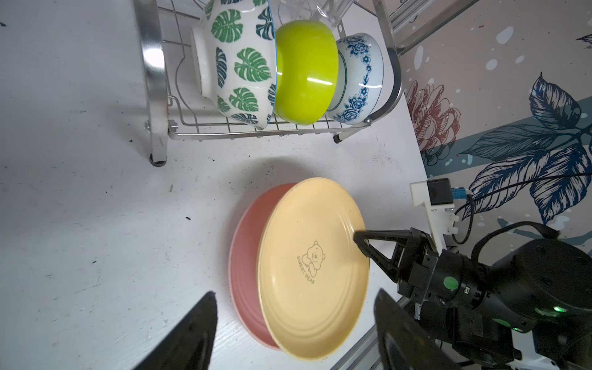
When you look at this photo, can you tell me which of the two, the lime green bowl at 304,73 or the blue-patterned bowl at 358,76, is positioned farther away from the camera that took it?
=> blue-patterned bowl
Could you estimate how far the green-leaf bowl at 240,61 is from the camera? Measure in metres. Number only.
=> 0.166
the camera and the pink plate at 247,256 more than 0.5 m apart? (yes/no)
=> No
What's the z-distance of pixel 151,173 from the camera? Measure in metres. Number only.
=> 0.230
